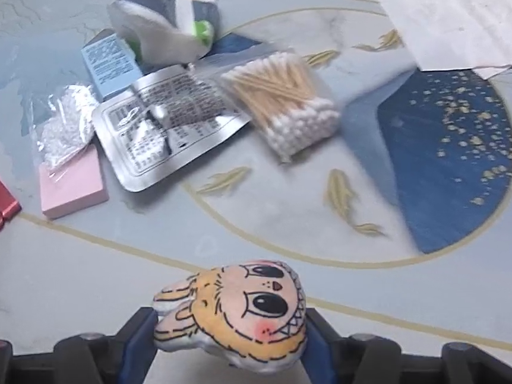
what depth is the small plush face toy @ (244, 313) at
About 12.9 cm.
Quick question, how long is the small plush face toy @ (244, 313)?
4.6 cm or so.
